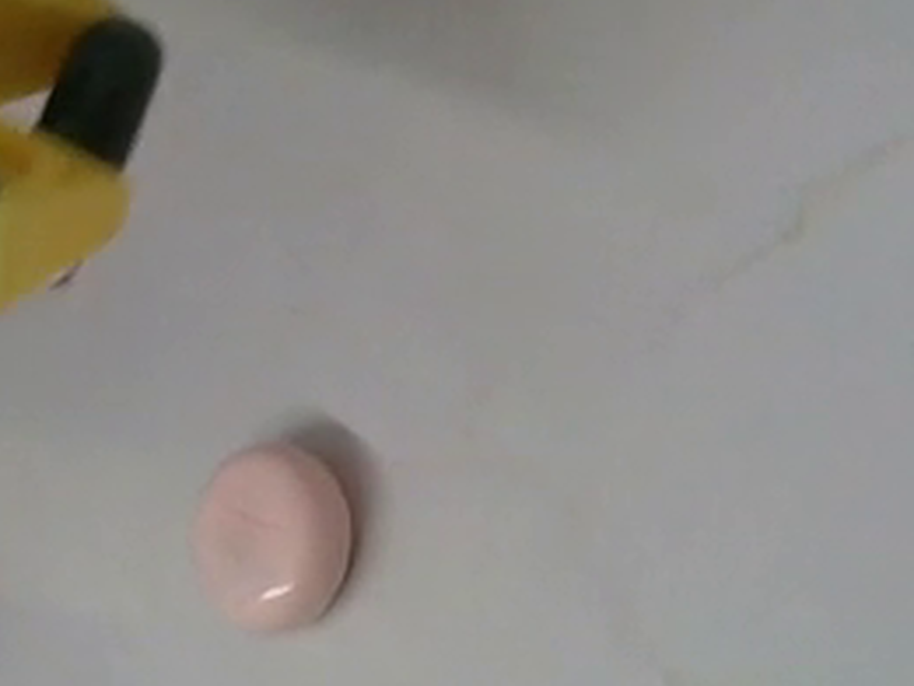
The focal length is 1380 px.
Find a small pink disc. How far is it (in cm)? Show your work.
Location: (274, 537)
Endpoints: (273, 446), (273, 631)
Size in the image = 631 - 446 = 185 px
True size ~ 4.7 cm
Distance = focal length * true size / size in the image = 1380 * 4.7 / 185 = 35.1 cm
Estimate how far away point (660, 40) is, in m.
0.320
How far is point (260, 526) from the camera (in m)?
0.350
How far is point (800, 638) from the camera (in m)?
0.267
